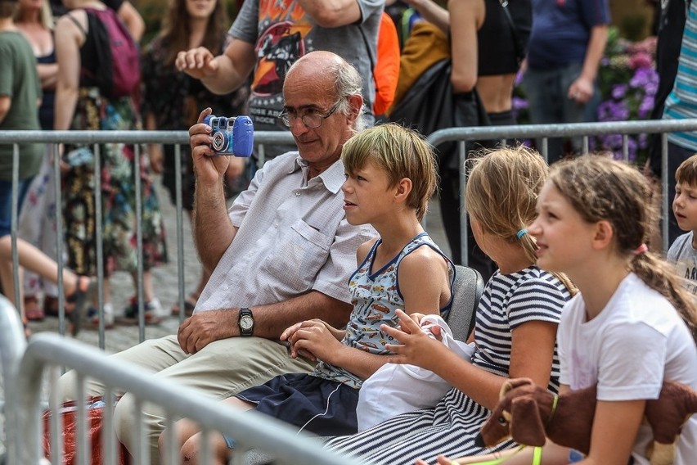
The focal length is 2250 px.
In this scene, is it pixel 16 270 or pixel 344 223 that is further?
pixel 16 270

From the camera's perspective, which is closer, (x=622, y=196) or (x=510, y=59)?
(x=622, y=196)

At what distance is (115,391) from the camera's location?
422 cm

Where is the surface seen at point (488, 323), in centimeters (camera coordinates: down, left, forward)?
(23, -35, 560)

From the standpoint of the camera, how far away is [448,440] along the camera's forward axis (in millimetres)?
5484

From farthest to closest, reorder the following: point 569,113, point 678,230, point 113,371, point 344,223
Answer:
1. point 569,113
2. point 678,230
3. point 344,223
4. point 113,371

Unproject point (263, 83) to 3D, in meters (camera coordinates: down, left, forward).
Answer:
(-0.62, 0.35, 9.32)

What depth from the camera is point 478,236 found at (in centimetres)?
566

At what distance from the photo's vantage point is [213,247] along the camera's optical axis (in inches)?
299

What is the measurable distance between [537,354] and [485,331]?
0.37 m

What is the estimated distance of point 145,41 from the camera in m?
29.0

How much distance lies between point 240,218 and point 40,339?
3.81 m

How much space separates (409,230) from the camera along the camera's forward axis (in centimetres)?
639

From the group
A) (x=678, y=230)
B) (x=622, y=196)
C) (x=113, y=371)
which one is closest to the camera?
(x=113, y=371)

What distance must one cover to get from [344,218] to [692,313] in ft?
8.19

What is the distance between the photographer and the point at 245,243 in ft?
24.8

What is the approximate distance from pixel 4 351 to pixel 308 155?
3.12m

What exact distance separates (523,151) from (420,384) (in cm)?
68

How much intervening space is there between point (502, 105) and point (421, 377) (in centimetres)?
526

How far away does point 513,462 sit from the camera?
4.96 meters

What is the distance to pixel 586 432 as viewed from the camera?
4613mm

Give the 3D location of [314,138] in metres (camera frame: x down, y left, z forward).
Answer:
(-0.30, 0.11, 7.27)

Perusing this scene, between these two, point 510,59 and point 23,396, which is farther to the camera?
point 510,59
